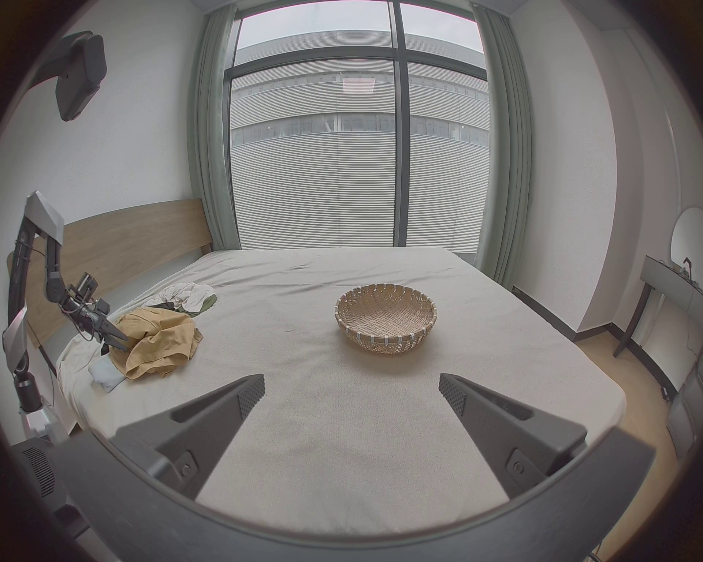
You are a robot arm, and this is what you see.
From where the picture was taken, the spot at (190, 214) is about 114.9 cm away.
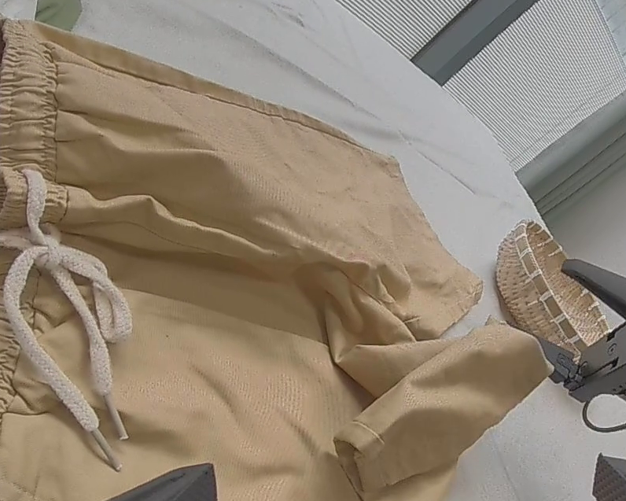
From where the picture was taken, the spot at (83, 276) is about 18.6 cm away.
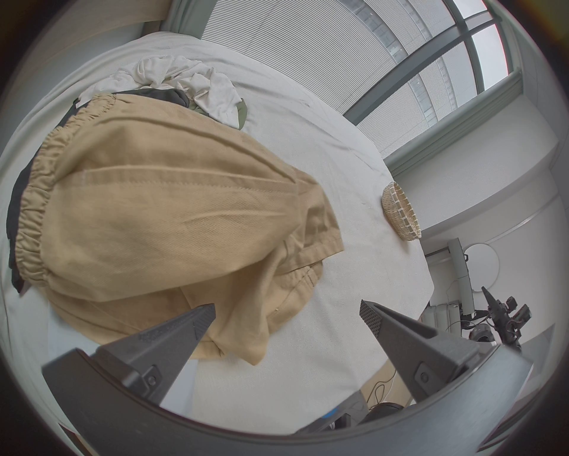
From where the picture was taken, the spot at (255, 357) is about 11.1 cm away.
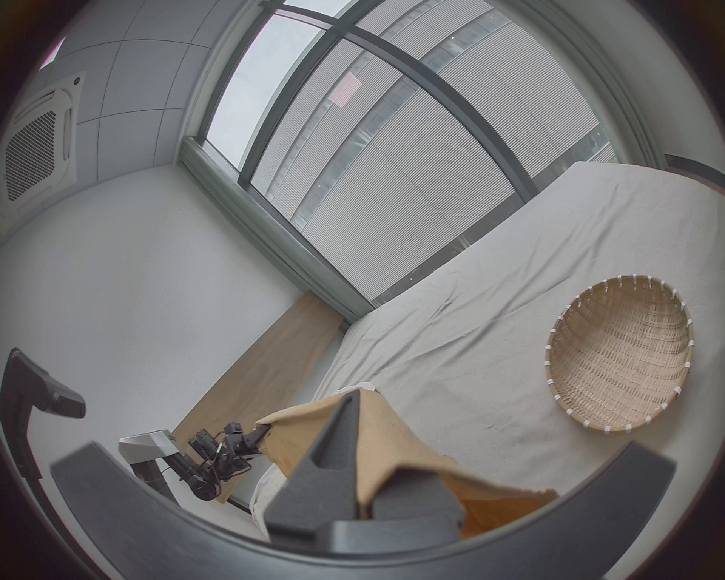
From where the picture was taken, the spot at (245, 230) is about 150.4 cm away.
